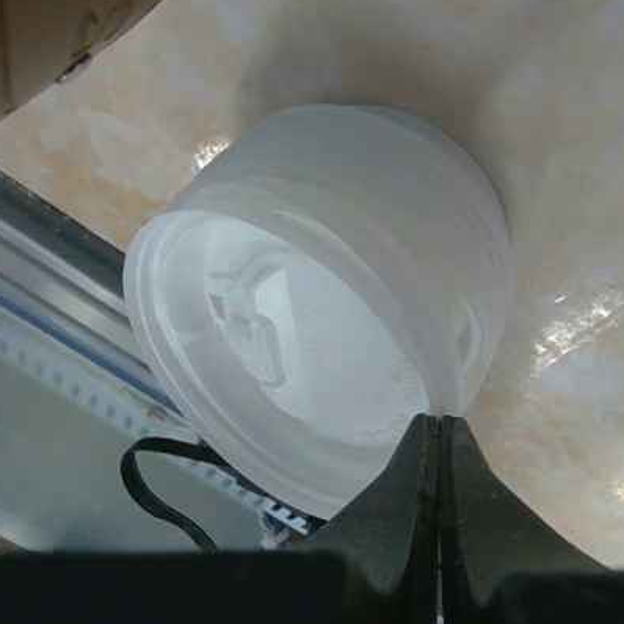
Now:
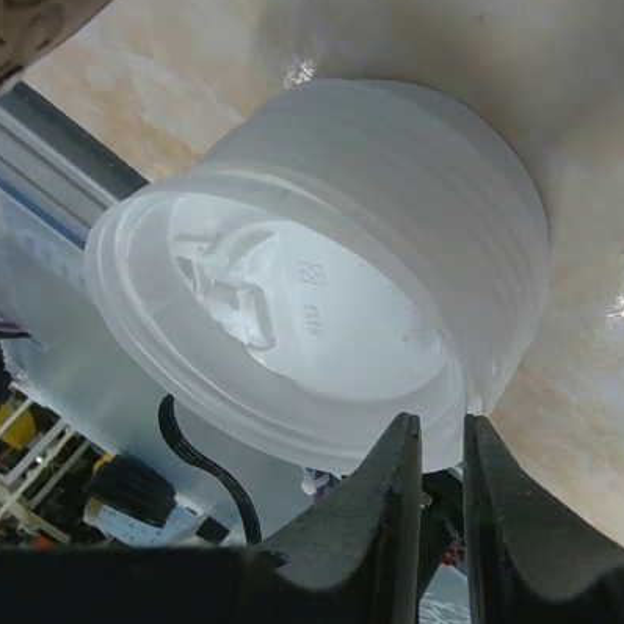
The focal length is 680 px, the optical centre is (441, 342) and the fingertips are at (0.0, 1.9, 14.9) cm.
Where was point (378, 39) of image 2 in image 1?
[332, 71]
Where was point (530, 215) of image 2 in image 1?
[493, 210]
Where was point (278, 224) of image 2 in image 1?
[285, 257]
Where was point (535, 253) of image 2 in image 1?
[502, 244]
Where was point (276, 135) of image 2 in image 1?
[280, 151]
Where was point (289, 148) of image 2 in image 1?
[294, 161]
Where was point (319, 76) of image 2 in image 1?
[286, 107]
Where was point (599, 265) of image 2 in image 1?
[544, 256]
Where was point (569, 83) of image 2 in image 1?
[508, 92]
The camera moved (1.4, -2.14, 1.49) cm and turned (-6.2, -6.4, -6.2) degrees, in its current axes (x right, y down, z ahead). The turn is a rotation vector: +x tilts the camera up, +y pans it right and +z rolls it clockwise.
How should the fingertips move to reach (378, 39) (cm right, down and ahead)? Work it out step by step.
Match in image 1: (332, 71)
Lens distortion: small
Corrected for the turn = (332, 71) rotated by (6.2, 6.4, 6.2) degrees = (440, -22)
Shift in x = 440 - 378 = 62 px
Pixels from centre = 440 - 441 = -1 px
Depth = (focal length × move right - pixels from centre × move ahead) / shift = (680 × 1.4 - (-1) × 1.49) / 62 = (952 - (-1.49)) / 62 = 953.49 / 62 = 15.4 cm
Right of the camera = (x - centre x) × depth / focal length = (378 - 441) × 15.4 / 680 = -1.4 cm
Down from the camera = (y - centre y) × depth / focal length = (39 - 342) × 15.4 / 680 = -6.9 cm
From the fingertips = (right, down, depth) - fingertips = (-1.4, -6.9, 15.4) - (0.0, 1.9, 14.9) = (-1.4, -8.8, 0.5) cm
If I closed now, would that point be between the fingertips? no
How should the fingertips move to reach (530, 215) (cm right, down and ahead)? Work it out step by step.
Match in image 1: (493, 210)
Lens distortion: small
Corrected for the turn = (493, 210) rotated by (6.2, 6.4, 6.2) degrees = (592, 140)
Shift in y = 140 - 215 = -75 px
Pixels from centre = 140 - 342 = -202 px
Depth = (focal length × move down - pixels from centre × move ahead) / shift = (680 × (-2.14) - (-202) × 1.49) / (-75) = (-1455.2 - (-300.98)) / (-75) = -1154.22 / (-75) = 15.4 cm
Right of the camera = (x - centre x) × depth / focal length = (530 - 441) × 15.4 / 680 = 2.0 cm
Down from the camera = (y - centre y) × depth / focal length = (215 - 342) × 15.4 / 680 = -2.9 cm
From the fingertips = (right, down, depth) - fingertips = (2.0, -2.9, 15.4) - (0.0, 1.9, 14.9) = (2.0, -4.8, 0.5) cm
If I closed now, would that point be between the fingertips? no
